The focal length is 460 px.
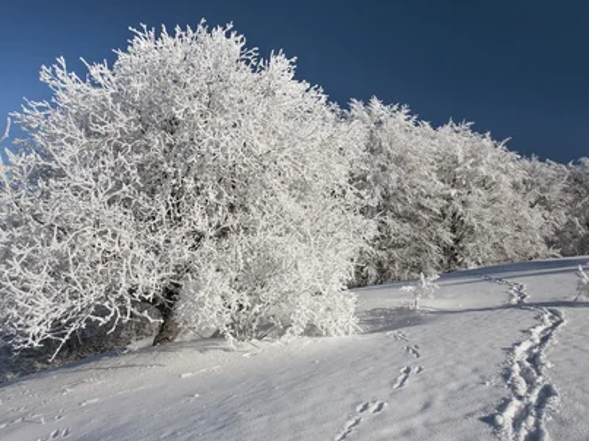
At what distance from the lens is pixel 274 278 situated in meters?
8.03

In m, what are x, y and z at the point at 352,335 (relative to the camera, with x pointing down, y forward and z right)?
(2.03, 8.09, 1.03)

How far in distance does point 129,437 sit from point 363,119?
73.1ft

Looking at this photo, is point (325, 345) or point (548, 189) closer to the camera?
point (325, 345)

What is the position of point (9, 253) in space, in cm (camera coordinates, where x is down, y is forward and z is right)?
(59, 804, -518)

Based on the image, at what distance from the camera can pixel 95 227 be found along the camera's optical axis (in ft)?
25.3

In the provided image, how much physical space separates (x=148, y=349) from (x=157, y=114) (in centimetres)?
487

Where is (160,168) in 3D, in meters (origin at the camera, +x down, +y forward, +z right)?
(-0.97, 8.39, -2.51)

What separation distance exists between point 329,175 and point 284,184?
48.2 inches

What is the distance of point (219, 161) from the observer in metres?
8.40

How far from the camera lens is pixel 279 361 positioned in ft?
22.2

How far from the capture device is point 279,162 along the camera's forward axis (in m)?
8.80

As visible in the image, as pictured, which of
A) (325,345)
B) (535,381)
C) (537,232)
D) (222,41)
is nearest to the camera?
(535,381)

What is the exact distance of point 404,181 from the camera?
22530 millimetres

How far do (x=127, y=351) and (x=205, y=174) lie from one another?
16.1 feet

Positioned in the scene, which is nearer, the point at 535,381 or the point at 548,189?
the point at 535,381

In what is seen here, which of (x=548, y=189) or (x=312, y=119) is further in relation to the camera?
(x=548, y=189)

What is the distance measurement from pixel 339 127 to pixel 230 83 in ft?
10.5

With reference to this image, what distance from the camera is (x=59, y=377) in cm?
898

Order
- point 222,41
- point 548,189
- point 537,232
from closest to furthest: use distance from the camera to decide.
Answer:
point 222,41, point 537,232, point 548,189

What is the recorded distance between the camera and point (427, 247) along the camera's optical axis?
2337cm

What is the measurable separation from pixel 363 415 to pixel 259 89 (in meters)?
7.05

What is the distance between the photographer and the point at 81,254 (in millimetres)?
7523
